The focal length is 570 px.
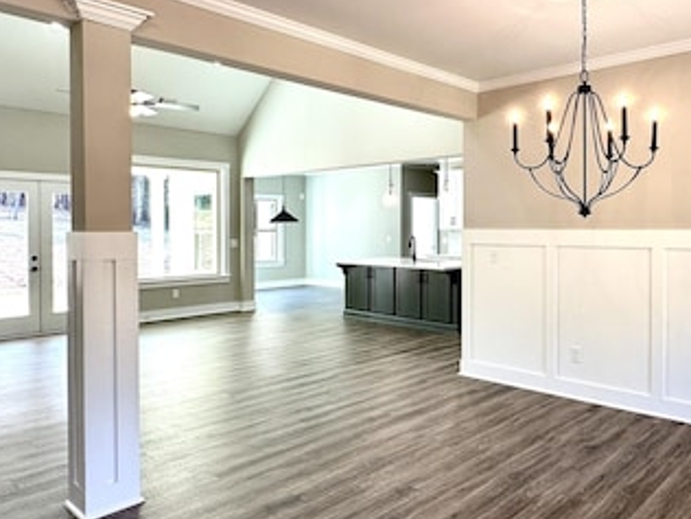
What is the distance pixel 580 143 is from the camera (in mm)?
4436

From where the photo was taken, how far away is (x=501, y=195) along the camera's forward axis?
5.01 meters

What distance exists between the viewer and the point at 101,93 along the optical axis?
3.06 m

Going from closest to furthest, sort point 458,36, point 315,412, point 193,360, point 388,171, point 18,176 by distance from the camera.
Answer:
point 458,36
point 315,412
point 193,360
point 18,176
point 388,171

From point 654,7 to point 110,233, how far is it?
10.9ft

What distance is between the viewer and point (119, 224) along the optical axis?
3159 millimetres

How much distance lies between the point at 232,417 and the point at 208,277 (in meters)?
5.68

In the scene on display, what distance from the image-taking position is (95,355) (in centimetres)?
310

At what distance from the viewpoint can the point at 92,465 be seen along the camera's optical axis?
10.2 feet

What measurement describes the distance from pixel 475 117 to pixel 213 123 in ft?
18.7

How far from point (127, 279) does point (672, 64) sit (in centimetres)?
384

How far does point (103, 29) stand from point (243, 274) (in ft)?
24.1

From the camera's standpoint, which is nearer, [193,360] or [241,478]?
[241,478]

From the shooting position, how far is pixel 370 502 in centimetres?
305

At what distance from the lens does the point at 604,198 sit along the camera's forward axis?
427 cm

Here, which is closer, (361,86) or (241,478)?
(241,478)

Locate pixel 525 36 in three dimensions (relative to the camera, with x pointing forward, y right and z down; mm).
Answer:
(3737, 1269, -1549)

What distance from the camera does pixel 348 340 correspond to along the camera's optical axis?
24.6 ft

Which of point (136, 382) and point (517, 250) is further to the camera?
point (517, 250)

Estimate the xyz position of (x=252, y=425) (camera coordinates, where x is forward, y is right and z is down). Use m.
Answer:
(4.36, -0.61, 1.18)

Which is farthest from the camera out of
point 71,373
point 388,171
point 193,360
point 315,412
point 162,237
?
point 388,171

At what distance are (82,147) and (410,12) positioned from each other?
6.41 ft

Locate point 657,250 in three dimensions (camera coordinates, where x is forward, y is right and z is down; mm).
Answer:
(3957, 2360, -66)
